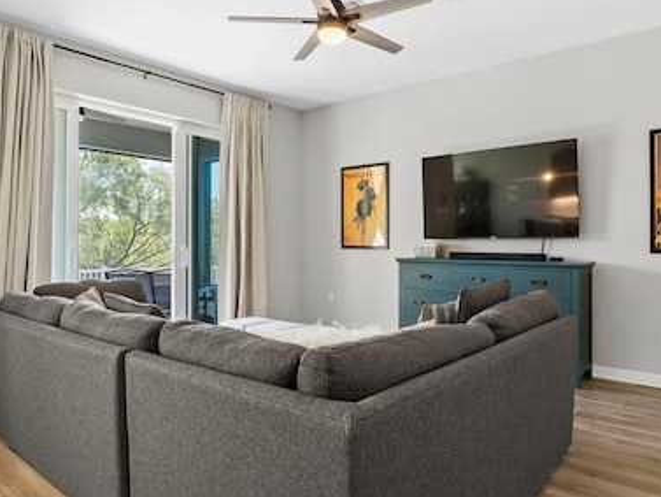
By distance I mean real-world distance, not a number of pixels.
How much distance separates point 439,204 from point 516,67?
4.46 feet

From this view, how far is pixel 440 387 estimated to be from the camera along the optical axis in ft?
4.80

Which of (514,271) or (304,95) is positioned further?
(304,95)

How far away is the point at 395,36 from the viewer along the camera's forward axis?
381 centimetres

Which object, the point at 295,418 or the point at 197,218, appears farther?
the point at 197,218

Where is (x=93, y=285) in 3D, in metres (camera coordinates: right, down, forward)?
(-1.46, 0.22, 3.16)

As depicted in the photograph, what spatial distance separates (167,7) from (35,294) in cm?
201

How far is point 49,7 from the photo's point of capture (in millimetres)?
3347

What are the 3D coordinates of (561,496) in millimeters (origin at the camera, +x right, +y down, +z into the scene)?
(967, 1028, 2169)

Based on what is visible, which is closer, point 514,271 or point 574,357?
point 574,357

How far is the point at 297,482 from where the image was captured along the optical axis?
4.04 feet

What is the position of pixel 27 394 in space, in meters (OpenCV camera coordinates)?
(-1.39, 0.67, 2.38)

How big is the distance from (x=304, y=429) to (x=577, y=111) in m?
3.84

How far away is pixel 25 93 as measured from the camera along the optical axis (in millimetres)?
3636

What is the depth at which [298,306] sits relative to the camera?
20.0ft

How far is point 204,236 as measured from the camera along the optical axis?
5236 mm

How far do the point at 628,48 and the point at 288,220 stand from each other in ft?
12.1

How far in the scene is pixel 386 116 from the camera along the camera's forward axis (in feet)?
17.3

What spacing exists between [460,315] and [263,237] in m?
3.48

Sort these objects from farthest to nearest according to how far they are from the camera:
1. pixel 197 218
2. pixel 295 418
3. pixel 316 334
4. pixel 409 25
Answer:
1. pixel 197 218
2. pixel 409 25
3. pixel 316 334
4. pixel 295 418

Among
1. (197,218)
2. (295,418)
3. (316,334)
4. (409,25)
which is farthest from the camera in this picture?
(197,218)

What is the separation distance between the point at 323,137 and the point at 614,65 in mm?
3012

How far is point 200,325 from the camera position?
1781 mm
